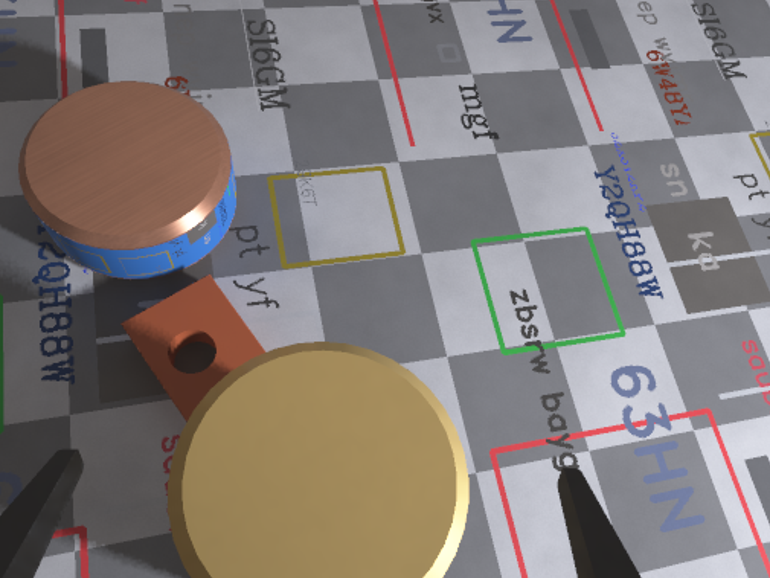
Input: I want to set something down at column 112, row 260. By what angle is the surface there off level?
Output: roughly 90 degrees
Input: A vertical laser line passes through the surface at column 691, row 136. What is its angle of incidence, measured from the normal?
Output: roughly 0 degrees
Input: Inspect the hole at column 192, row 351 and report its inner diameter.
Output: roughly 19 mm
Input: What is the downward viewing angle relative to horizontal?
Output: roughly 63 degrees
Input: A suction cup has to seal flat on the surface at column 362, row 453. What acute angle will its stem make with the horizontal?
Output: roughly 90 degrees
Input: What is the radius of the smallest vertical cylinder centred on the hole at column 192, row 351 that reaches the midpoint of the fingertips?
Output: roughly 84 mm
